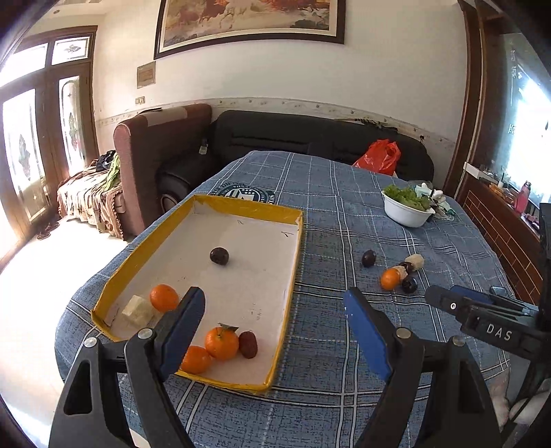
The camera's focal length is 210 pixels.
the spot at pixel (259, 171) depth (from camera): 64.3cm
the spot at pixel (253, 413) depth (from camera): 14.7cm
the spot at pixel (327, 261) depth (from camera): 34.8cm
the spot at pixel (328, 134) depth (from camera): 145.7cm
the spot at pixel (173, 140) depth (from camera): 132.7cm
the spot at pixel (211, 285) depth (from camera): 28.5cm
